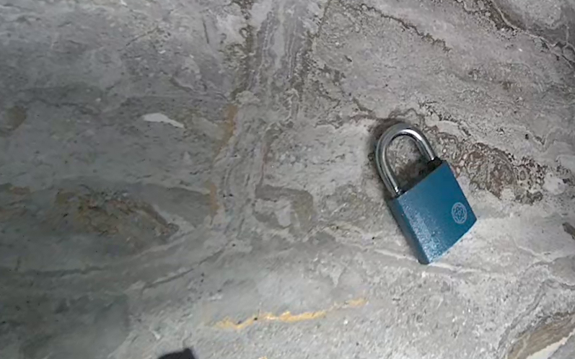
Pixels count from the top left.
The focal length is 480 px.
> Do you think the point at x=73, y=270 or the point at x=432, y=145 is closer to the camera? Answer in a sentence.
Between the point at x=73, y=270 and the point at x=432, y=145, the lens is nearest to the point at x=73, y=270.
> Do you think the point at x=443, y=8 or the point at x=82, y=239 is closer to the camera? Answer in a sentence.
Between the point at x=443, y=8 and the point at x=82, y=239, the lens is nearest to the point at x=82, y=239.
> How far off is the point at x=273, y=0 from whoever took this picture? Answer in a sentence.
The depth of the point at x=273, y=0 is 23.6 centimetres.
